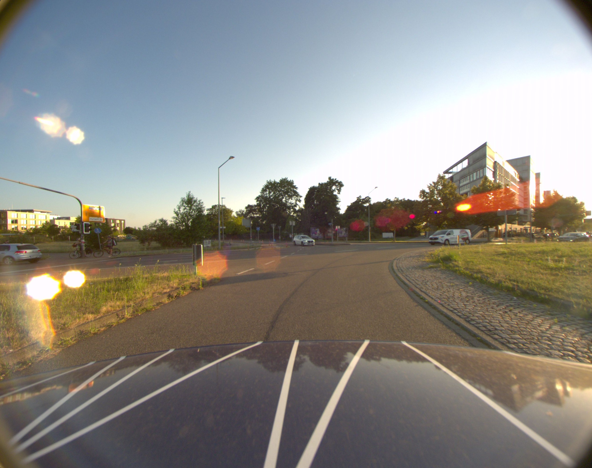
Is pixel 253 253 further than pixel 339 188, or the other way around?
pixel 339 188

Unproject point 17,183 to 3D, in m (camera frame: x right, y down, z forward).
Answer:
(-18.52, -3.51, 13.79)

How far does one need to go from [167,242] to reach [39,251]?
12710 mm

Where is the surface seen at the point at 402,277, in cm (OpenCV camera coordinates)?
(370, 146, 734)

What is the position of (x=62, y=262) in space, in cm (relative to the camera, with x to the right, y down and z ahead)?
(-1900, 211, 1683)

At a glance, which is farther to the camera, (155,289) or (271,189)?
(271,189)

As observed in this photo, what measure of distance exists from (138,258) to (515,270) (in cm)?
2326

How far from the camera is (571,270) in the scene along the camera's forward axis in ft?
21.9

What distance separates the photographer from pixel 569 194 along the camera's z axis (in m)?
53.7

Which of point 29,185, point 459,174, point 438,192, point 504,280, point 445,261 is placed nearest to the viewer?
point 504,280

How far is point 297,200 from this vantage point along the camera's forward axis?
6990 cm

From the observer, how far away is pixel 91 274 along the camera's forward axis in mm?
10103

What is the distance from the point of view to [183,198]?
2917 cm

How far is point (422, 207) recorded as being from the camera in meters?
41.2

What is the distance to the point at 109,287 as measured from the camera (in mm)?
6277

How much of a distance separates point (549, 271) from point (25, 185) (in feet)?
91.7

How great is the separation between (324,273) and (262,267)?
3631mm

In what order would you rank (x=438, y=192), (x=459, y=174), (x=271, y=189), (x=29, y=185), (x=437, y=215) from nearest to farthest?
(x=29, y=185)
(x=437, y=215)
(x=438, y=192)
(x=271, y=189)
(x=459, y=174)

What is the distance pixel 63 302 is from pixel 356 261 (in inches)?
446

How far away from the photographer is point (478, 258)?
33.4ft

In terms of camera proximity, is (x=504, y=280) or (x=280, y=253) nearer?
(x=504, y=280)

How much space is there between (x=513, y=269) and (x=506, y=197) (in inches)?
1719

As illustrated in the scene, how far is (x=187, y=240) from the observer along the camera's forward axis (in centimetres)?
2903
